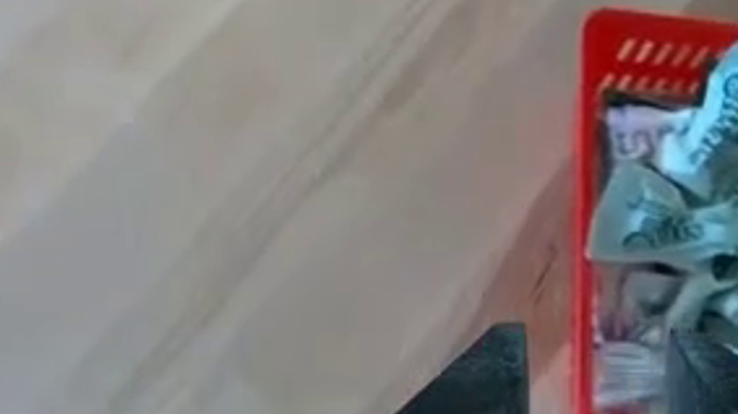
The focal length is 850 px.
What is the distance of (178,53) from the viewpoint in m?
0.335

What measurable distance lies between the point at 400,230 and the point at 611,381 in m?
0.097

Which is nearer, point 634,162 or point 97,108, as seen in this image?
point 634,162

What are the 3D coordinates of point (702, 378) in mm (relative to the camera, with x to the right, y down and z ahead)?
(35, 18, 83)

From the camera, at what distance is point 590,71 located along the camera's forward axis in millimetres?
281

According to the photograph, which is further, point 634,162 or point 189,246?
point 189,246

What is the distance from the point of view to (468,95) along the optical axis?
0.334m

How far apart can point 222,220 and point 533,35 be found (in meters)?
0.141

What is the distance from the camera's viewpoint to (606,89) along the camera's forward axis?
0.975 feet

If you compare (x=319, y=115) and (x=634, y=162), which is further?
(x=319, y=115)

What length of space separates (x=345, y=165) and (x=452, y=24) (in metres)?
0.072

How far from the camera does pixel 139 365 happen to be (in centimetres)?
31.4

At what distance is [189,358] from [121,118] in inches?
3.58

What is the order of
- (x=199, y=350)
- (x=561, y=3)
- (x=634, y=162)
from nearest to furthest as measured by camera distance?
(x=634, y=162), (x=199, y=350), (x=561, y=3)

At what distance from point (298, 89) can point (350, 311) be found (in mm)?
87

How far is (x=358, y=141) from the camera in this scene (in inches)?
12.99

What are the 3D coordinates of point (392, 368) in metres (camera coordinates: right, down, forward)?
(0.010, 0.060, 0.315)

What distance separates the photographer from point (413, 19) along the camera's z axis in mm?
339

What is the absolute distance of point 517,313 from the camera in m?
0.319

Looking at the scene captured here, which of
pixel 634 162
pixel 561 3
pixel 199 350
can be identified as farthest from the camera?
pixel 561 3

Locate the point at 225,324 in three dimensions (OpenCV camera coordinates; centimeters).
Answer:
(-5.0, 4.2, 31.7)

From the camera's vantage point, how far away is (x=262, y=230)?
0.323 meters

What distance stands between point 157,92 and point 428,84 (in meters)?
0.100
